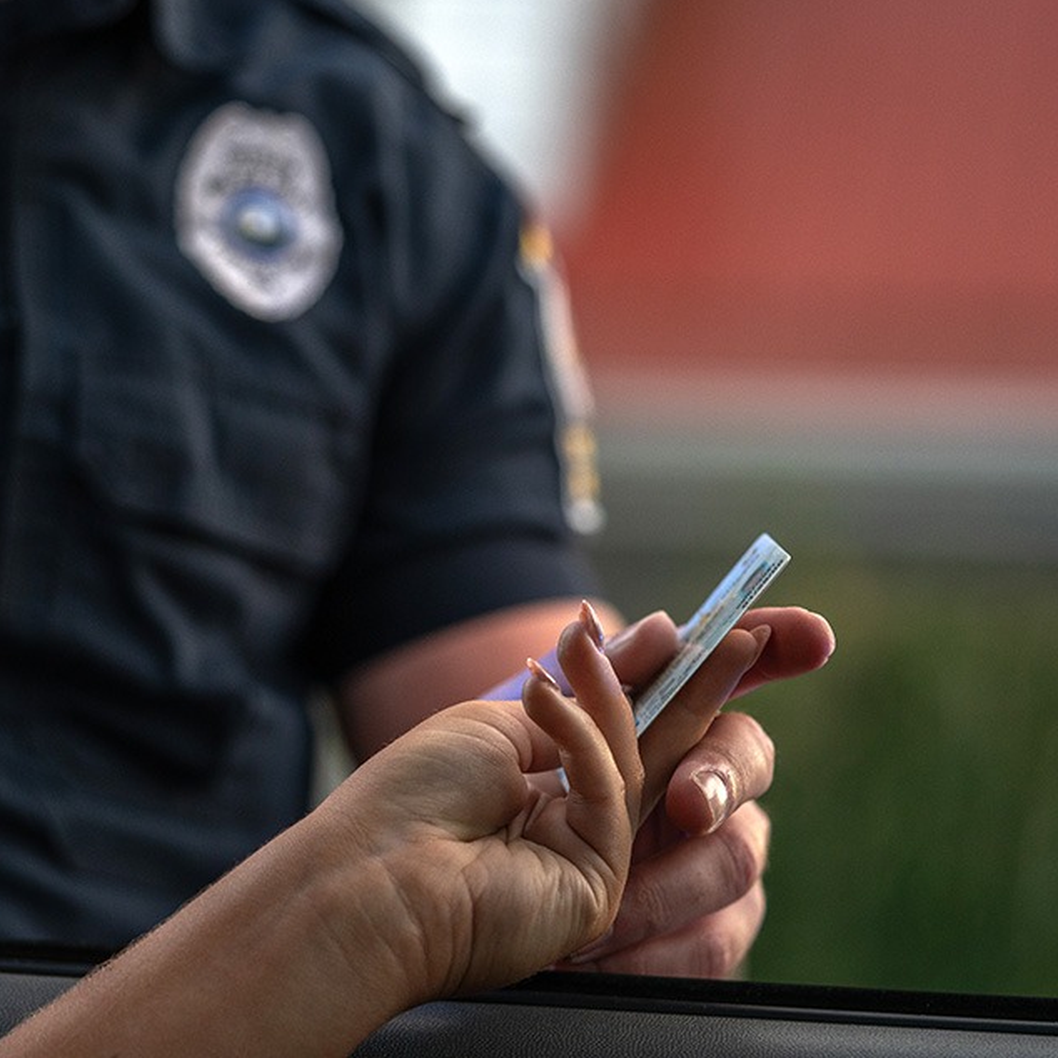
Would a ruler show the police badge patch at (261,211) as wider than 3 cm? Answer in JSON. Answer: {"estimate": true}
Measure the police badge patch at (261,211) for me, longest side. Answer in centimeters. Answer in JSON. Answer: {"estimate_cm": 8.6}
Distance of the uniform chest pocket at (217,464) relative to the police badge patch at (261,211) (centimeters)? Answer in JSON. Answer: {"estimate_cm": 10.4}
